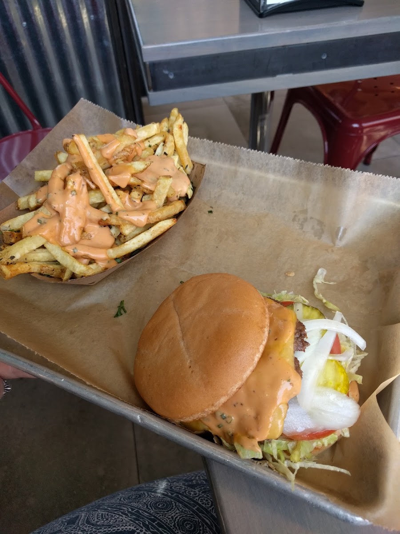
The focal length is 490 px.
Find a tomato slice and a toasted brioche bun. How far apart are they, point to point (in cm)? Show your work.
Tomato slice: at (311, 435), depth ~ 30.7 cm
Toasted brioche bun: at (201, 346), depth ~ 30.3 cm
Difference in the image plane ~ 8.9 cm
Depth difference = 30.7 - 30.3 = 0.4 cm
Total distance = sqrt(difference in the image plane**2 + depth difference**2) = sqrt(8.9**2 + 0.4**2) = 8.9 cm
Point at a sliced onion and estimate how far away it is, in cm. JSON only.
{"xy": [315, 366], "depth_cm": 31.6}
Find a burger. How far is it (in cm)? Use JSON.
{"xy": [250, 369], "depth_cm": 28.8}
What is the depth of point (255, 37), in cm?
40.7
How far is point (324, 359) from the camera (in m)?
0.321
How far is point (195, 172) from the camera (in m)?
0.467
